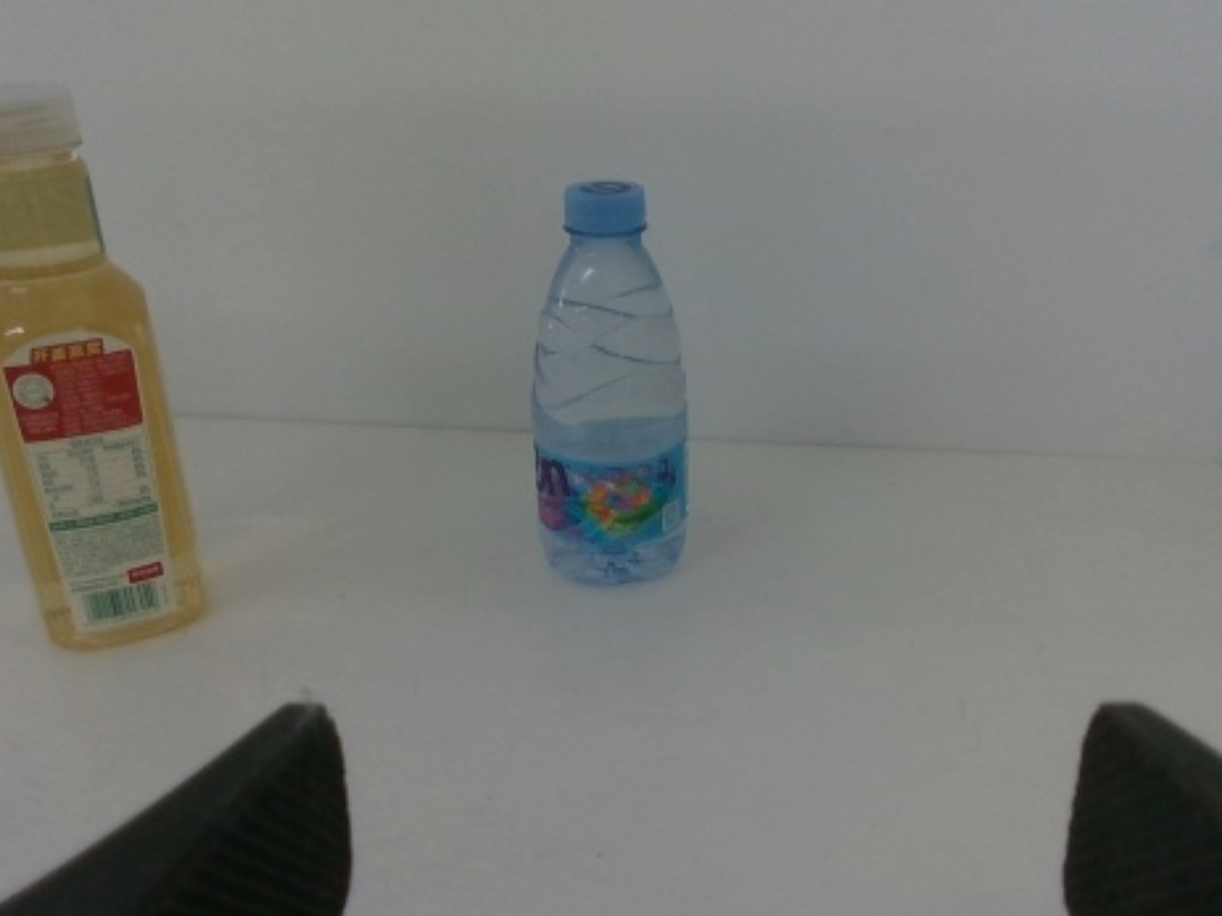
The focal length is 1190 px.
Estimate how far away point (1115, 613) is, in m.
0.492
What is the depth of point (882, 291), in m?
0.601
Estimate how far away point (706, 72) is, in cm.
56.3
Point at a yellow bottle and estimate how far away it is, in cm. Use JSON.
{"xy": [75, 397], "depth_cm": 42.1}
